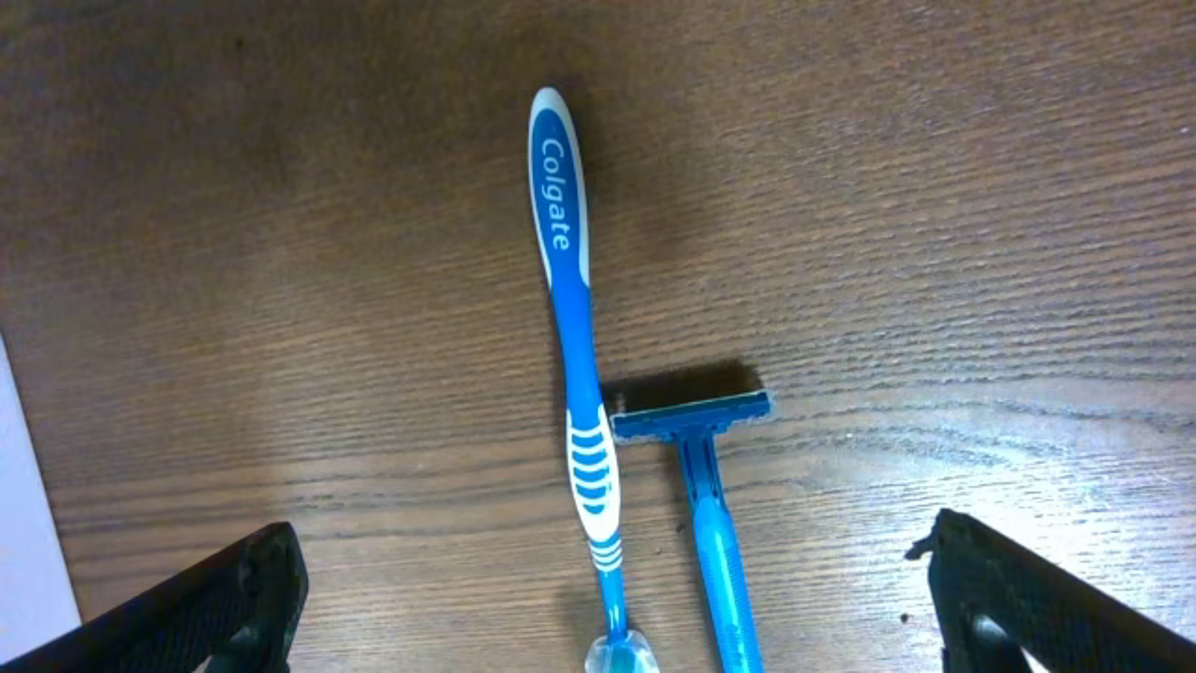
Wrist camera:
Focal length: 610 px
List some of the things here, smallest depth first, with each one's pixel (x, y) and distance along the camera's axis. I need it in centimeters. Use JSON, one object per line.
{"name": "blue white toothbrush", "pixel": [557, 193], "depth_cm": 14.6}
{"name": "blue razor", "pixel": [694, 427], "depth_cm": 15.5}

